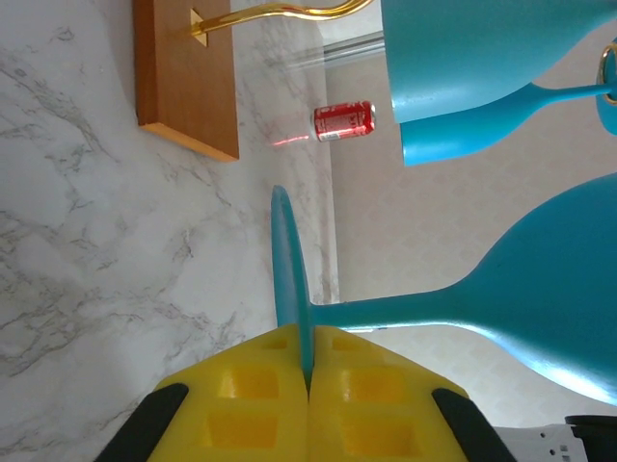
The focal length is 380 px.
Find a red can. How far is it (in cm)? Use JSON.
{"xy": [348, 119], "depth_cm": 68.9}
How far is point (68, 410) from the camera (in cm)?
20.3
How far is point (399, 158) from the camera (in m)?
0.850
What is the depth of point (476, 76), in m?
0.200
